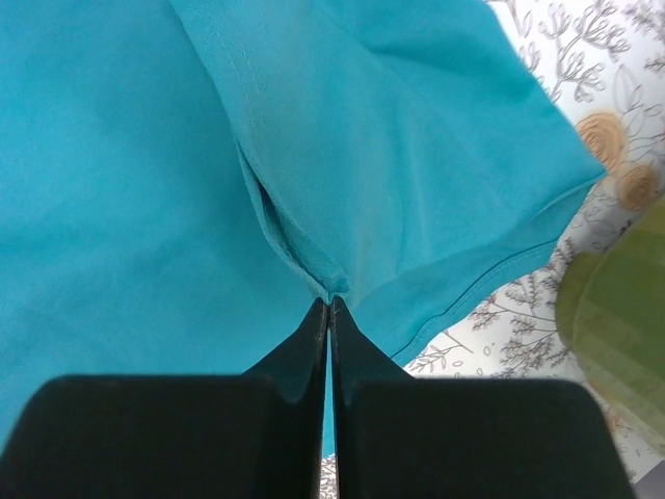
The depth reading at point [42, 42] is 17 centimeters.
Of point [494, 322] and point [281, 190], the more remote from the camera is point [494, 322].
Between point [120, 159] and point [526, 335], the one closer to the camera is point [120, 159].
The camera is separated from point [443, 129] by 21 centimeters.
